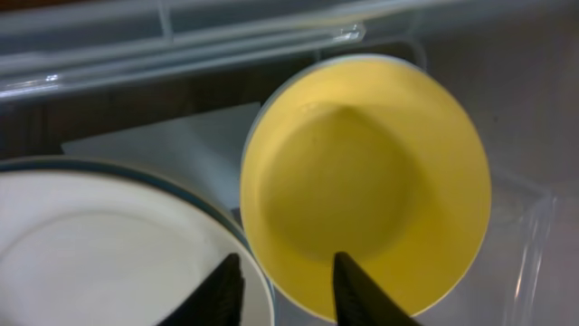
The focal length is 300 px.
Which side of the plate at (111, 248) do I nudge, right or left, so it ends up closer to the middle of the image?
left
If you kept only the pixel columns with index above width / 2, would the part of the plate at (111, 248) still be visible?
no
